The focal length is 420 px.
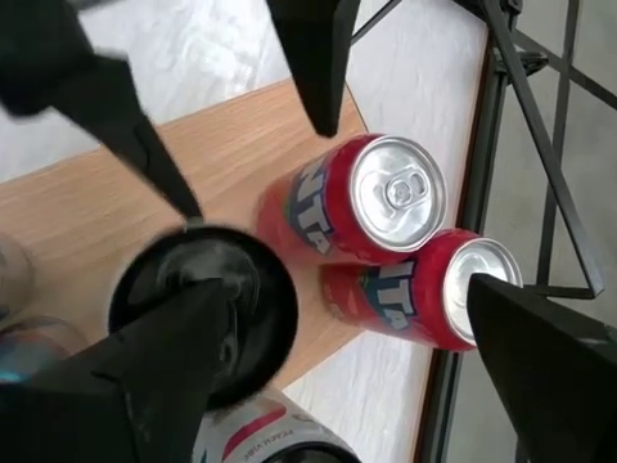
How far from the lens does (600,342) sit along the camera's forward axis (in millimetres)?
76

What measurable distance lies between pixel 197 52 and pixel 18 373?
269 mm

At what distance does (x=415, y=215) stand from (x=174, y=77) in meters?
0.222

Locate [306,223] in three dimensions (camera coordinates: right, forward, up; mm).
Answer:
(-1, 215, 4)

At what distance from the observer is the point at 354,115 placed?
32.7cm

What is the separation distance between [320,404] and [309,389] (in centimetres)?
1.8

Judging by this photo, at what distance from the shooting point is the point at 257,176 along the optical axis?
289 millimetres

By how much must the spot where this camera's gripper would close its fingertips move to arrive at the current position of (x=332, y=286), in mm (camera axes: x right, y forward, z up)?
(7, 178, -19)

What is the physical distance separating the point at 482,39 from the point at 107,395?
0.516 meters

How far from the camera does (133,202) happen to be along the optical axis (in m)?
0.256

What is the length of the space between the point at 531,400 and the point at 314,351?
22.1 cm

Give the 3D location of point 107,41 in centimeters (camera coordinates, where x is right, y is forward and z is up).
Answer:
(-14.5, 29.7, 13.6)

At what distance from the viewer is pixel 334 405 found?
0.350m

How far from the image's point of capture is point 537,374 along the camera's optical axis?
0.271 feet

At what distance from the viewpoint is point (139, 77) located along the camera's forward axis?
0.999 ft

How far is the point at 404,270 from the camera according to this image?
0.709ft

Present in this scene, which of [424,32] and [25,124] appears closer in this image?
[25,124]

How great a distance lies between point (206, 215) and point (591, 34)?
2418 millimetres

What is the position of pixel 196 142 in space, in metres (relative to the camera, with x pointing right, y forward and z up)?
(-0.074, 0.273, 0.059)

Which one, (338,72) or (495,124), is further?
(495,124)

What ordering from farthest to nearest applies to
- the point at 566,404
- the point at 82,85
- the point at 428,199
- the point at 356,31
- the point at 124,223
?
the point at 356,31, the point at 124,223, the point at 428,199, the point at 82,85, the point at 566,404

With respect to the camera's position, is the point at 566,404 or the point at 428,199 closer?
the point at 566,404

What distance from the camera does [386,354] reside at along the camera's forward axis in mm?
374

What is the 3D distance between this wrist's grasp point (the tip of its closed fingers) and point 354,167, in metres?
0.089

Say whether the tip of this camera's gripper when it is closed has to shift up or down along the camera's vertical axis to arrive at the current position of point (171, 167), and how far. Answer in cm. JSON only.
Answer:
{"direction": "up", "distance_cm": 3.9}

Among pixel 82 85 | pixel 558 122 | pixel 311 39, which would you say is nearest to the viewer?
pixel 82 85

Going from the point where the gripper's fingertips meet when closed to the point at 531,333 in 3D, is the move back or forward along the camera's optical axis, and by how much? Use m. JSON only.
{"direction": "back", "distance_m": 0.025}
